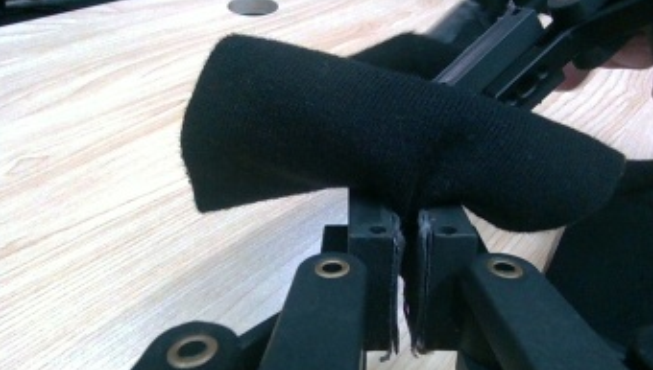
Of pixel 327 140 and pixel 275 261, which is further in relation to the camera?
pixel 275 261

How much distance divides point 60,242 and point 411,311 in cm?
19.5

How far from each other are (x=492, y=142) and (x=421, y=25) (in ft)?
1.210

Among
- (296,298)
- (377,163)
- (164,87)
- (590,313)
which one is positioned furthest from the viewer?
(164,87)

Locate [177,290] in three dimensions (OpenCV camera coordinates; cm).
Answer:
(-6.8, 4.9, 19.5)

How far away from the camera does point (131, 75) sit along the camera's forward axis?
32.7 cm

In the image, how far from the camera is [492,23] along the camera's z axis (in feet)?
0.446

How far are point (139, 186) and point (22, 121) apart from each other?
107 millimetres

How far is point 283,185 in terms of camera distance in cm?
10.9

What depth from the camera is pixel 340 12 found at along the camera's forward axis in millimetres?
431

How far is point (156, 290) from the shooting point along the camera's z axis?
0.641 ft

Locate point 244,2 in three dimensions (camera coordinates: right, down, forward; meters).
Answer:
(-0.083, -0.188, 0.438)

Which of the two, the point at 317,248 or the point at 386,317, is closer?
the point at 386,317

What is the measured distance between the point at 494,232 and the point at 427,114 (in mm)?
161

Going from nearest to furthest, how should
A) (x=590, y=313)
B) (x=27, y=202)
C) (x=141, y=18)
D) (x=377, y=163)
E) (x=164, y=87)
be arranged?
(x=377, y=163) → (x=590, y=313) → (x=27, y=202) → (x=164, y=87) → (x=141, y=18)

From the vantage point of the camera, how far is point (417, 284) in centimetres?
8.2

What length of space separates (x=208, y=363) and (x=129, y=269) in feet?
0.543

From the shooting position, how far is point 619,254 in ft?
0.691

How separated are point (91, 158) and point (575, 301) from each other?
27.8cm

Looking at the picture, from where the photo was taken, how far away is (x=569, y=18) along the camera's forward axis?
122 millimetres

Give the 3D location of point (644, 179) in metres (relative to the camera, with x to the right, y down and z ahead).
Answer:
(0.193, -0.004, 0.238)

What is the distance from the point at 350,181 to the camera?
94 millimetres

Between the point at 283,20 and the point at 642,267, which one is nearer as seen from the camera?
the point at 642,267
